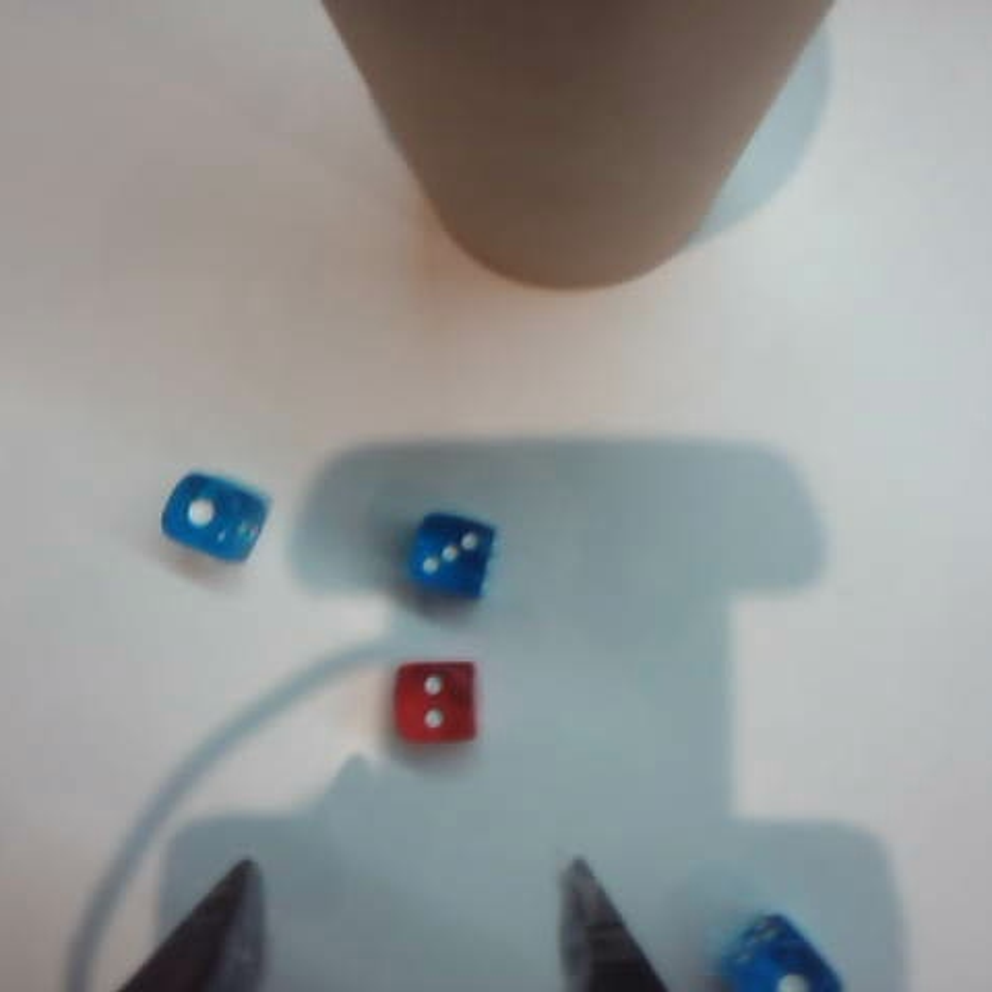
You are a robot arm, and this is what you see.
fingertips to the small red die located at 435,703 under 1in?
no
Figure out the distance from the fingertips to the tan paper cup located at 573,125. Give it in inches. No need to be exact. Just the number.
3
